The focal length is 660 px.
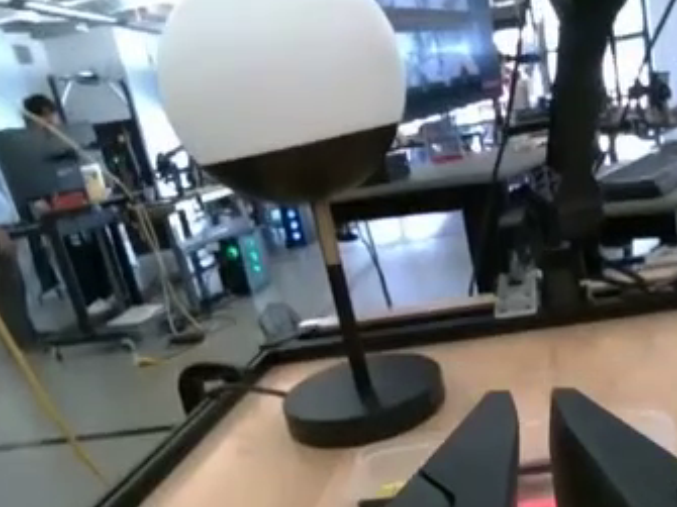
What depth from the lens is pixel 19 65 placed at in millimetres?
5102

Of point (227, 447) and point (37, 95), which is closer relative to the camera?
point (227, 447)

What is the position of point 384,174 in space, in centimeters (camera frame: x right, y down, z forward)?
(9.9, -15.9, 134.9)

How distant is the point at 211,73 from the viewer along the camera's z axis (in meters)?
0.522

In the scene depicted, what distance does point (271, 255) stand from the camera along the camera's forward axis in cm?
526.3

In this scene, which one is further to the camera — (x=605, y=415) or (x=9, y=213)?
(x=9, y=213)

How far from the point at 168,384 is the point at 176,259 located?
1.269m

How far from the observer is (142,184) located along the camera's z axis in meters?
4.752

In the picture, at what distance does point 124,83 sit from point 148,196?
35.43 inches

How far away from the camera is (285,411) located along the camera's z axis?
62.3 centimetres

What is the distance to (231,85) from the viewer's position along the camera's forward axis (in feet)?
1.702

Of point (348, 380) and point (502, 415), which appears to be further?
point (348, 380)

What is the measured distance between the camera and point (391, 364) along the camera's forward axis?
671mm

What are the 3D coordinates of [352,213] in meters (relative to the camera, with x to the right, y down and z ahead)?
(0.035, -0.082, 1.376)

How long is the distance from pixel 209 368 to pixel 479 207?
643 millimetres

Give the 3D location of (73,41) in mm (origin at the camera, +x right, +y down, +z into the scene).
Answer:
(-1841, -1505, 5212)

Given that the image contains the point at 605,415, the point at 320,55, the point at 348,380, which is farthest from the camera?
the point at 348,380

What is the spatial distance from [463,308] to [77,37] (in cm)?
507.9

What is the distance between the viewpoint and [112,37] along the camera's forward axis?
5.245 meters

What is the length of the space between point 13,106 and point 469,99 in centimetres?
424.3

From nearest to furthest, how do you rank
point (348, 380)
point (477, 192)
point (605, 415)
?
1. point (605, 415)
2. point (348, 380)
3. point (477, 192)

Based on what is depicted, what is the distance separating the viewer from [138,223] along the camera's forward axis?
4.696m

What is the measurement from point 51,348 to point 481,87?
4.019m
